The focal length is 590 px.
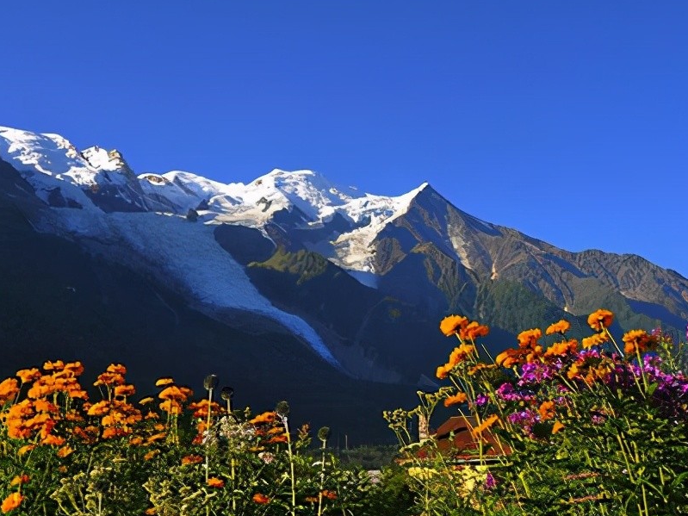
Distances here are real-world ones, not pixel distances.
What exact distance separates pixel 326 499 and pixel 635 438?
2.64m

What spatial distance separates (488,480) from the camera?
4.17 m

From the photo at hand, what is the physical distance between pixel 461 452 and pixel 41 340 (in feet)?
224

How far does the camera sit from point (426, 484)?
334 centimetres

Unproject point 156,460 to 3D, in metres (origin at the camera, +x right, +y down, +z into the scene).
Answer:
(-1.69, 1.82, 5.22)

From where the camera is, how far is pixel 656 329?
481 cm

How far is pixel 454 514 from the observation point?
3490mm

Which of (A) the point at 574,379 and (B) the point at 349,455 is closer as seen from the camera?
(A) the point at 574,379

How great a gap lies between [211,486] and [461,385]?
1840 millimetres

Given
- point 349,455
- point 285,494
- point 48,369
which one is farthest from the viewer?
point 349,455

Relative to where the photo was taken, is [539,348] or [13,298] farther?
[13,298]

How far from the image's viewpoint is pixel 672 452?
3107mm

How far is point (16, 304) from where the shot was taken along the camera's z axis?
67400mm

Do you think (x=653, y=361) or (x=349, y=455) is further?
(x=349, y=455)

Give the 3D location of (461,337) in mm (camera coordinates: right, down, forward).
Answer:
(755, 509, 3773)

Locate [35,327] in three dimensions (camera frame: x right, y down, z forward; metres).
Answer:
(-34.80, 7.88, 65.29)

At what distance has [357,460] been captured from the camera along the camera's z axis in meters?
28.3

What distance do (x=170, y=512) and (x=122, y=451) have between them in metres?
3.21

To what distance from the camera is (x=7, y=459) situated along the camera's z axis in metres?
5.08

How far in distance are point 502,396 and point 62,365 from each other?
465 centimetres

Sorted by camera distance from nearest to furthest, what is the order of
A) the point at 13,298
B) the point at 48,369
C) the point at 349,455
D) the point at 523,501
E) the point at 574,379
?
the point at 523,501
the point at 574,379
the point at 48,369
the point at 349,455
the point at 13,298

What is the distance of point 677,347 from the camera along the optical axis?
6.24m

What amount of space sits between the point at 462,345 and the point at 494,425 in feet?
1.67
